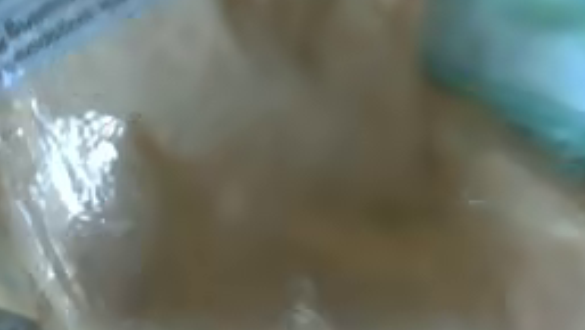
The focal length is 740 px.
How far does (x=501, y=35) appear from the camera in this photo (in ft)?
0.612

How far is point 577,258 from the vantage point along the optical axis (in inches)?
6.61

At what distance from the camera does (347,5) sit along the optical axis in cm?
17.5

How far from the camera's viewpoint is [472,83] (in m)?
0.188

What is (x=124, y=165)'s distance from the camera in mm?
160

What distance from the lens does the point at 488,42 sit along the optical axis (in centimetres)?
18.7

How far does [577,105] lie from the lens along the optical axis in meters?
0.186

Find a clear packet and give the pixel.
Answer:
(260, 256)

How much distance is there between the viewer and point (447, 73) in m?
0.188
